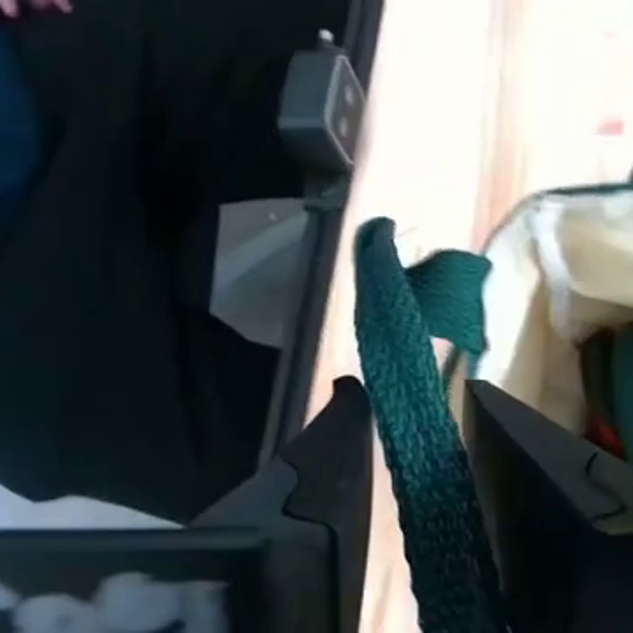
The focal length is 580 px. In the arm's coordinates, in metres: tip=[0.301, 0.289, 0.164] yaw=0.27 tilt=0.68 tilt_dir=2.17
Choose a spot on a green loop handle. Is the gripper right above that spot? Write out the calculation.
Green loop handle: pixel (405, 380)
Where the gripper would land: (428, 410)
Error right in the image: about -0.002 m
Error up in the image: about 0.004 m
Image right, in the arm's axes = (cos(yaw), sin(yaw)) = (cos(0.27), sin(0.27)) = (0.964, 0.267)
Image up, in the arm's axes = (-sin(yaw), cos(yaw)) = (-0.267, 0.964)
Move = error right * image right + error up * image up = -0.002 * (0.964, 0.267) + 0.004 * (-0.267, 0.964) = (-0.003, 0.003) m
New position = tip + move = (0.301, 0.289) + (-0.003, 0.003) = (0.298, 0.292) m
Distance to move = sqrt((-0.003)^2 + 0.003^2) = 0.004 m
Lined up (within 0.02 m)? 0.004 < 0.02, so yes
